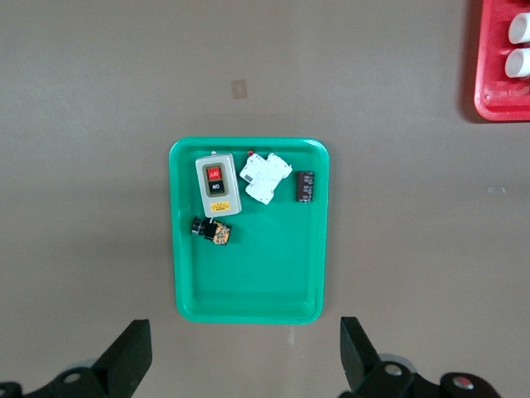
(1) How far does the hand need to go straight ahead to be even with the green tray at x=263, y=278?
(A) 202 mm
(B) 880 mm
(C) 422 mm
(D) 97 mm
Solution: C
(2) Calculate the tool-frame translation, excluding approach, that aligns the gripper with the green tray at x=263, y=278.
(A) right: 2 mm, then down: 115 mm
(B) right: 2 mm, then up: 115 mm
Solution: A
